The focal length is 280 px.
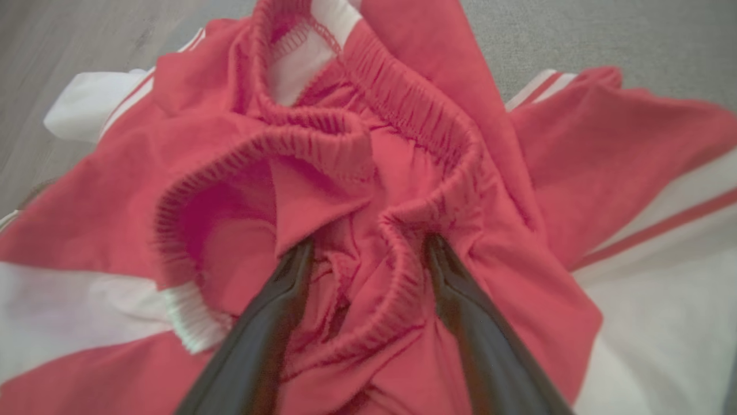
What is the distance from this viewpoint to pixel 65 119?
0.529ft

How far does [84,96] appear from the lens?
16.2 cm

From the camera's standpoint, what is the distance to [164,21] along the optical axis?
76.1 cm
